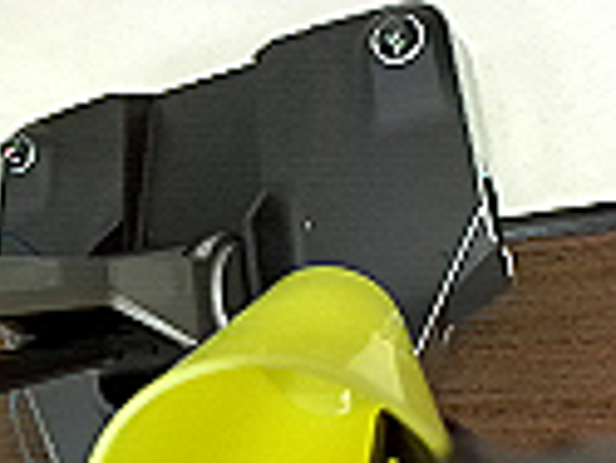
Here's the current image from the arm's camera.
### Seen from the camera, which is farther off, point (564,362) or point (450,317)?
Between point (564,362) and point (450,317), the more distant from the lens is point (564,362).

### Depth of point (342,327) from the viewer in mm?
The depth of point (342,327) is 137mm.

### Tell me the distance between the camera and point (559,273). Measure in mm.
Along the camera's viewing axis, point (559,273) is 635mm out.

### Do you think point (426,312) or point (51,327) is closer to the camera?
Looking at point (426,312) and point (51,327), what sits nearer the lens is point (51,327).

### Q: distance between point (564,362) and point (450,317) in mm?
As the crow flies, point (564,362) to point (450,317) is 306mm.

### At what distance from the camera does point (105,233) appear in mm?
From the look of it, point (105,233) is 569mm from the camera.

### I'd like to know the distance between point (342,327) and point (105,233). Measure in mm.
As the crow flies, point (342,327) to point (105,233) is 503mm.

